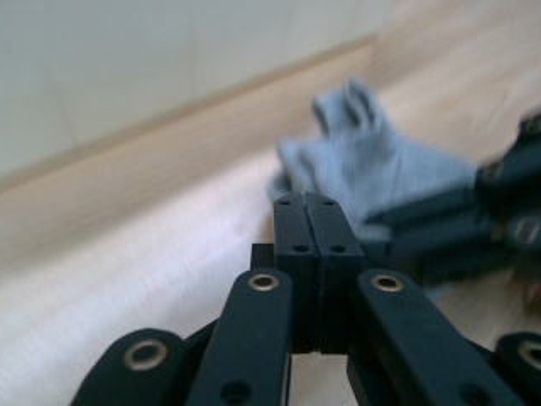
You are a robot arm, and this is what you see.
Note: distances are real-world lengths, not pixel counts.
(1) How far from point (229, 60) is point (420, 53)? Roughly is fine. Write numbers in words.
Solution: Six inches.
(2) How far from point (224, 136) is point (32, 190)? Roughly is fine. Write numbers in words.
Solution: Three inches.
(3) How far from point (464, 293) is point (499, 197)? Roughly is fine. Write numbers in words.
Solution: Two inches.
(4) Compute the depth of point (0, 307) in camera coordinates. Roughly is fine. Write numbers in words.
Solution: Four inches.
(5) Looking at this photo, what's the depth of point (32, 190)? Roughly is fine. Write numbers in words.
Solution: Six inches.
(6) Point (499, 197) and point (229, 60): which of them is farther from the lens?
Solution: Point (229, 60).
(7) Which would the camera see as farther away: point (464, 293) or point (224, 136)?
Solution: Point (224, 136).
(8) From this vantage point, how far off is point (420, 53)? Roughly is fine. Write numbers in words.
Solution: Ten inches.
